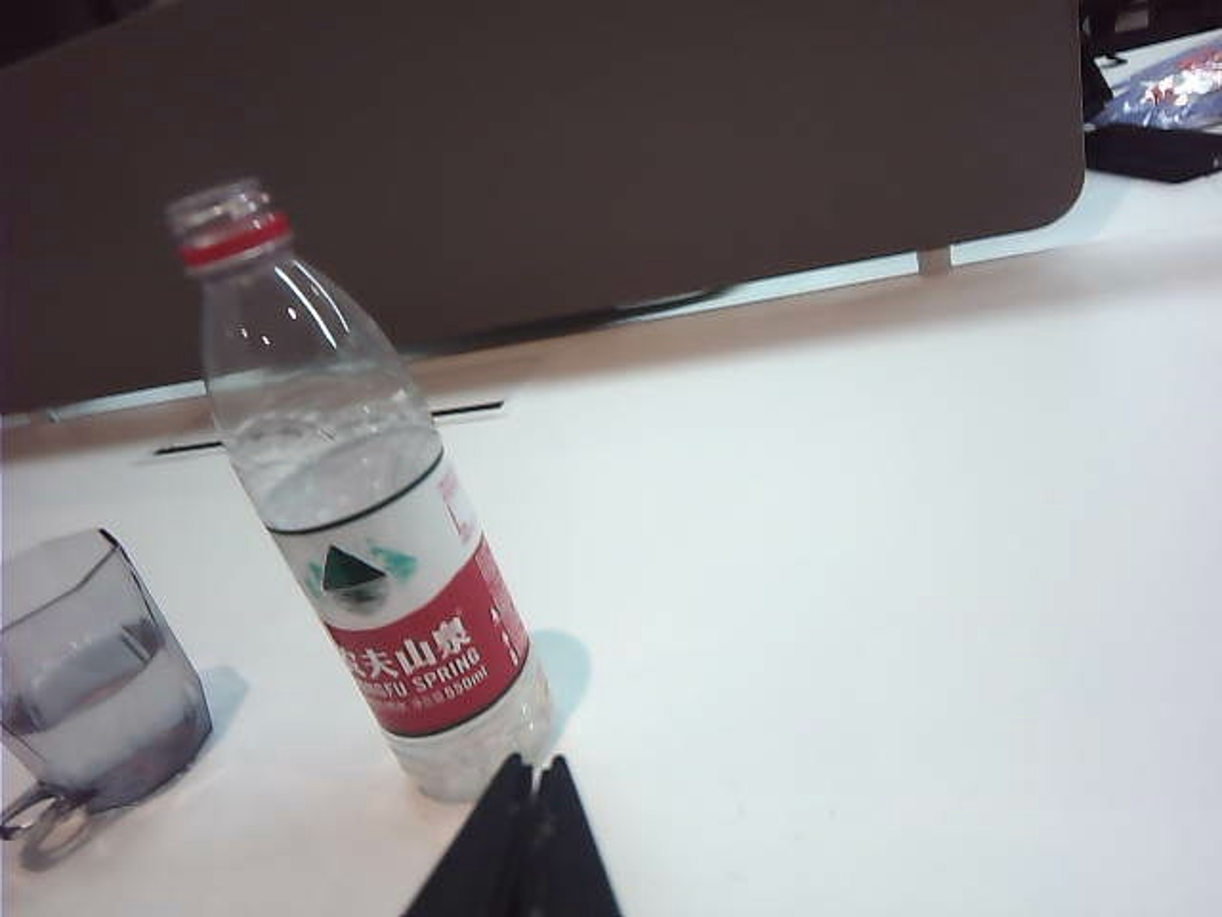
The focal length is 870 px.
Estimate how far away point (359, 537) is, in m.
0.268
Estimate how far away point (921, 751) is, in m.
0.287
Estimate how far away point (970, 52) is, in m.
0.554
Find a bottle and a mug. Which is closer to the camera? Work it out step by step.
Bottle: pixel (365, 518), depth ≈ 26.6 cm
Mug: pixel (94, 673), depth ≈ 34.9 cm
Comparison: 26.6 < 34.9
Answer: bottle
